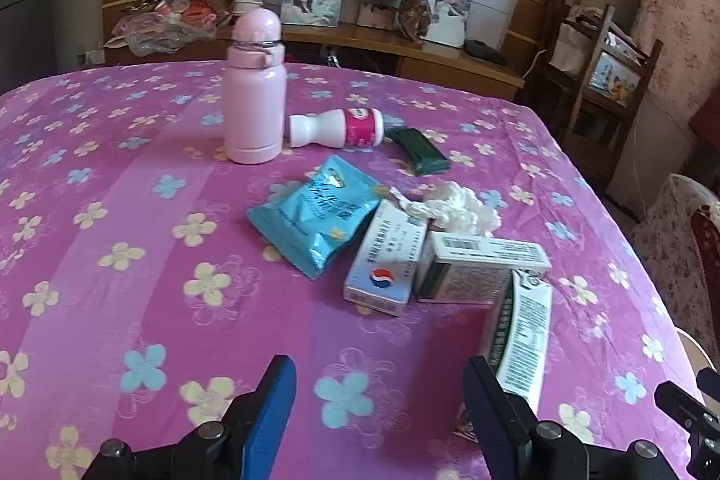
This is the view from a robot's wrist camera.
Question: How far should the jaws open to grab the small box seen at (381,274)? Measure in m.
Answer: 0.047m.

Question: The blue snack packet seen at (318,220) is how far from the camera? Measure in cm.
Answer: 27.7cm.

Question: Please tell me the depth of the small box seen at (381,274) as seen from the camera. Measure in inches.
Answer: 10.3in.

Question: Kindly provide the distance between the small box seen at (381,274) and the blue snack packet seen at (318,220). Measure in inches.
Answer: 2.7in.

